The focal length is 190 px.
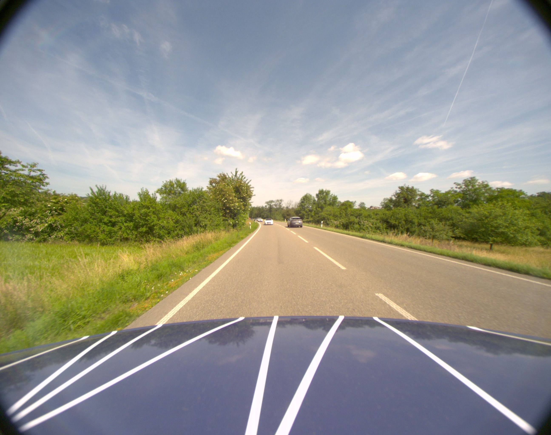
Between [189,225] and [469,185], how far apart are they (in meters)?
52.0

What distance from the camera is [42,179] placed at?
1367 centimetres

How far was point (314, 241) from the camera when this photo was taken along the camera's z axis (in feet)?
42.1

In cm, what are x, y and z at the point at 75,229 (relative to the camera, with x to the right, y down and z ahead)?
(-1498, 73, 1441)

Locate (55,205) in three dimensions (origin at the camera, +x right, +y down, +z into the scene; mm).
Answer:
(-21065, -1386, 18417)

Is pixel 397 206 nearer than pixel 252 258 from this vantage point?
No

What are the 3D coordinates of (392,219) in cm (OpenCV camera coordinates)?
(2023, 4, 3374)

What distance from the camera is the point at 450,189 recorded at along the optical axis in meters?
37.1

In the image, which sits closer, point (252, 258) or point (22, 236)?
point (252, 258)

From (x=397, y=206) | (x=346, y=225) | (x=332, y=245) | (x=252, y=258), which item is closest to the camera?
(x=252, y=258)

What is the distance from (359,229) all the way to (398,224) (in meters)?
7.17

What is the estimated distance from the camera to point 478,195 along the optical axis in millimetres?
37216

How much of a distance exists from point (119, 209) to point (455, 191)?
192 ft

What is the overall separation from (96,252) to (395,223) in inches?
1503

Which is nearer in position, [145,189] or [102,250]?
[102,250]

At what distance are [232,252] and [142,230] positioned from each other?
9649mm

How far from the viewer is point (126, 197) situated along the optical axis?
16805 mm

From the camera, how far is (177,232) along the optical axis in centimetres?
1585

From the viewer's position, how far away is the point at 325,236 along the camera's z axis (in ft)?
53.0

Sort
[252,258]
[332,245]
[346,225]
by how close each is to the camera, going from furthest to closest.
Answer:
[346,225] → [332,245] → [252,258]

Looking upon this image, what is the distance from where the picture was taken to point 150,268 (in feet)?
20.8

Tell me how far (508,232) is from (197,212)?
1131 inches

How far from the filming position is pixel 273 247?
10.9 metres
